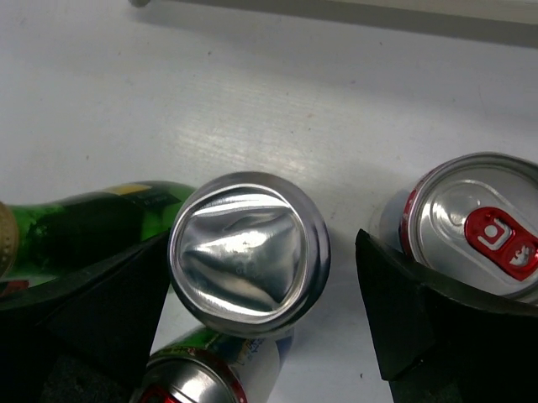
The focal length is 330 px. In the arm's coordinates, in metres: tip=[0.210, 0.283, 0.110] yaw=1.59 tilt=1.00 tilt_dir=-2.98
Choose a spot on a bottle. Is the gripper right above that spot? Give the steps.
Bottle: pixel (92, 222)
Going straight down, the gripper lands at: (264, 240)
Gap right in the picture ≈ -0.054 m
Gap up in the picture ≈ 0.007 m
Picture right, in the arm's axes = (cos(yaw), sin(yaw)) = (cos(1.59), sin(1.59)) = (-0.019, 1.000)
Picture up, in the arm's axes = (-sin(yaw), cos(yaw)) = (-1.000, -0.019)
Move = gap right · picture right + gap up · picture up = -0.054 · (-0.019, 1.000) + 0.007 · (-1.000, -0.019) = (-0.006, -0.054) m
New position = tip + move = (0.210, 0.283) + (-0.006, -0.054) = (0.204, 0.229) m
Distance to move = √((-0.006)² + (-0.054)²) = 0.054 m
Lined up (within 0.02 m)? 0.054 ≥ 0.02, so no
